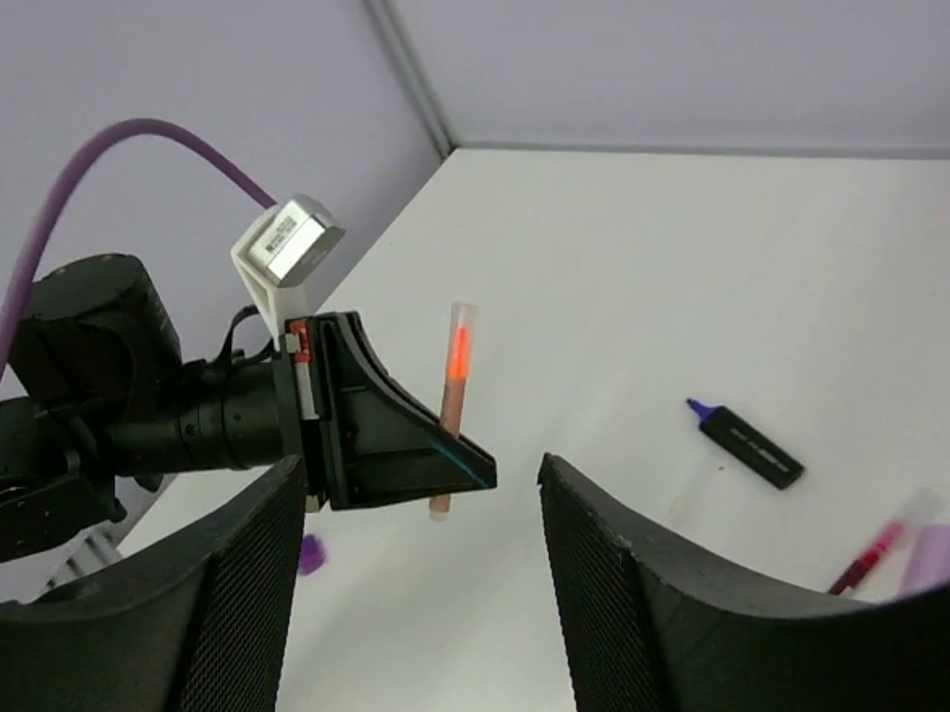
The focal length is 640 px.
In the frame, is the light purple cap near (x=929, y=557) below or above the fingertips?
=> The light purple cap near (x=929, y=557) appears below the fingertips in the frame.
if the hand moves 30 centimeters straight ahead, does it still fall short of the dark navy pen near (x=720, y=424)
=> no
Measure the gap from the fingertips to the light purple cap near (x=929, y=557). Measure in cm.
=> Distance from the claw tips to the light purple cap near (x=929, y=557) is estimated at 37.7 centimeters.
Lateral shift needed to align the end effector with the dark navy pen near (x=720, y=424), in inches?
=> The side-to-side move that centers the gripper on the dark navy pen near (x=720, y=424) is 8.8 inches right.
